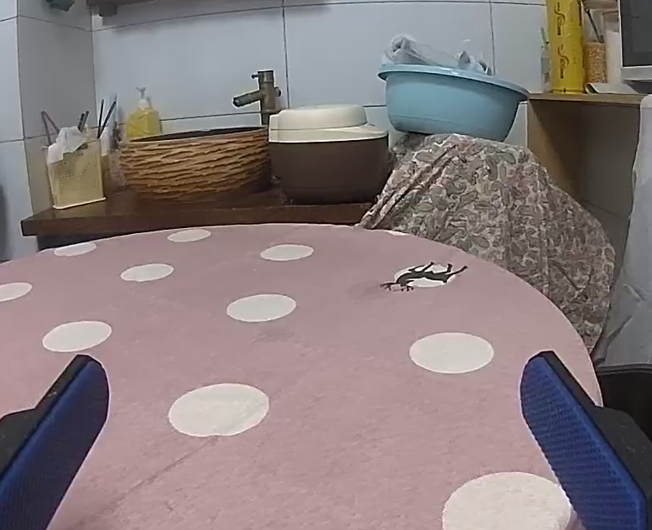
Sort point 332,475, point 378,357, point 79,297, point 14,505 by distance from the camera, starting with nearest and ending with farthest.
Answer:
point 14,505 → point 332,475 → point 378,357 → point 79,297

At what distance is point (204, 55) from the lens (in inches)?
52.85

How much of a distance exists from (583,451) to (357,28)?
4.616 ft

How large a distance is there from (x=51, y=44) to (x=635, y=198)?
1360 mm

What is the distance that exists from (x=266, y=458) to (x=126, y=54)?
138.7 centimetres

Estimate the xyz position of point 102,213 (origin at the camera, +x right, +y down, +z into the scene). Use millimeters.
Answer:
(-492, -106, 1060)

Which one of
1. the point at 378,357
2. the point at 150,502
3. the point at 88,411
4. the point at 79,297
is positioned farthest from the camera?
the point at 79,297

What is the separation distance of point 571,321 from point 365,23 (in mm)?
943

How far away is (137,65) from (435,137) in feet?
2.964

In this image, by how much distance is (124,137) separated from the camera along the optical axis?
1.345 metres

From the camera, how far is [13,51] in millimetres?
962

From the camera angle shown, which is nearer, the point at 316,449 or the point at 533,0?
the point at 316,449

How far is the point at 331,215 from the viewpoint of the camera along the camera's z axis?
0.987m

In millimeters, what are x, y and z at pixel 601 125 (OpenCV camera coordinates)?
(762, -366, 1238)

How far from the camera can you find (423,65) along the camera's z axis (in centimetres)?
99.4

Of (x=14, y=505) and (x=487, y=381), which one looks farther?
(x=487, y=381)

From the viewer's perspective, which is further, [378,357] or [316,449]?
[378,357]

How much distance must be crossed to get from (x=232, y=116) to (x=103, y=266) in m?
0.845

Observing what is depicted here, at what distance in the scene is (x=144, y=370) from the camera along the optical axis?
1.312 ft

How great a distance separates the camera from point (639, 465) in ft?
0.235

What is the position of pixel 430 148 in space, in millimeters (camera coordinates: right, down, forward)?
(209, -229, 997)

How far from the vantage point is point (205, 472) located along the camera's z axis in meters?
0.282

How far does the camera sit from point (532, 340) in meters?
0.417
